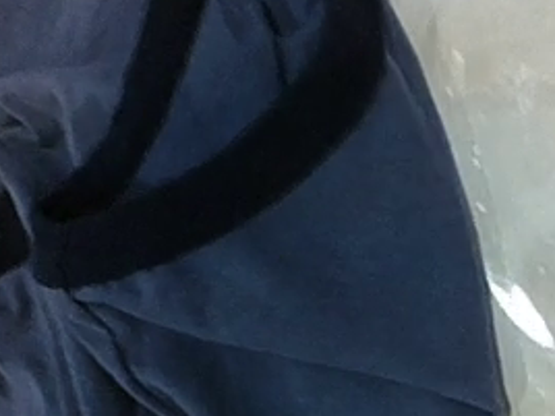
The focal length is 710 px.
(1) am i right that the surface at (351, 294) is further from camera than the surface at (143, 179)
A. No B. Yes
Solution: A
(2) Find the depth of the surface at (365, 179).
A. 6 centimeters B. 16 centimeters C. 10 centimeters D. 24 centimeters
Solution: B
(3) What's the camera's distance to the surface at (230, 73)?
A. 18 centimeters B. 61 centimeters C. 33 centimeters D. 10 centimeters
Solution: A
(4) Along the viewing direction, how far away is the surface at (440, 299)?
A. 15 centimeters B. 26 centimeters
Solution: A
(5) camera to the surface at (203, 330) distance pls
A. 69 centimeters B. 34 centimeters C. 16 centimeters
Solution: C
